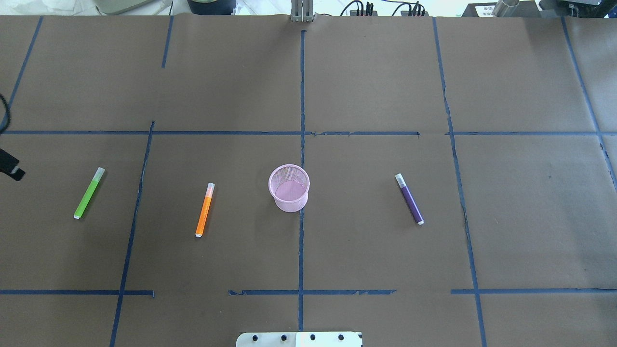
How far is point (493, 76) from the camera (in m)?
0.97
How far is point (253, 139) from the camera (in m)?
0.89
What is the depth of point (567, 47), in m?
1.01
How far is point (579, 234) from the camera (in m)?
0.81
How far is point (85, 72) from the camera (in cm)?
96.1
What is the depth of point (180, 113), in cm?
91.6
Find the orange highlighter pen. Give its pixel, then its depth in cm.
(202, 219), 80.4 cm
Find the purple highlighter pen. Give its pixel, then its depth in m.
(409, 198), 0.827 m
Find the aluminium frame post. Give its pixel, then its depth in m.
(301, 10), 0.996 m
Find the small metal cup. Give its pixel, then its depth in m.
(503, 8), 1.075 m
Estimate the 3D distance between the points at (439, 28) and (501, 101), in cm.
29.4
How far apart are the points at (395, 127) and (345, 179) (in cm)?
20.1
